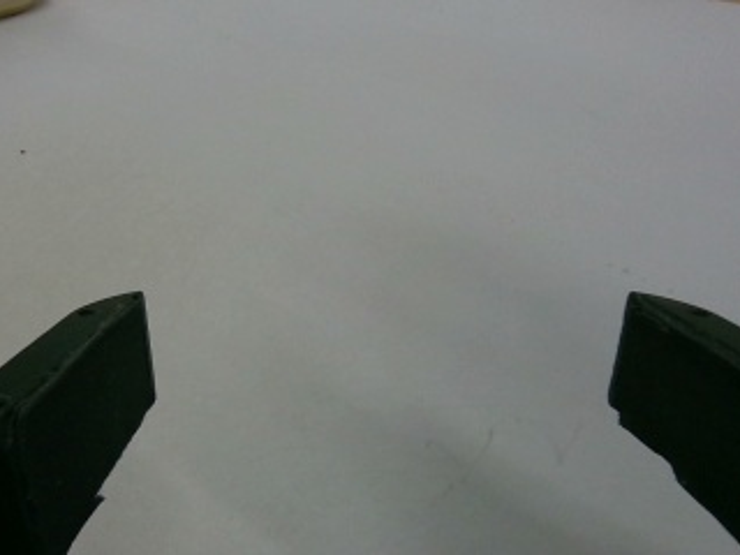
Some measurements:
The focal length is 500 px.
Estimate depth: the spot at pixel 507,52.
~27.4 cm
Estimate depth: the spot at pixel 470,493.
~13.1 cm
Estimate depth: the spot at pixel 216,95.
~25.2 cm
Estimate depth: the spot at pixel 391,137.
~22.7 cm
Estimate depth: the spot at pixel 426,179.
~20.9 cm
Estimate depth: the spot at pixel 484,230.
~19.0 cm
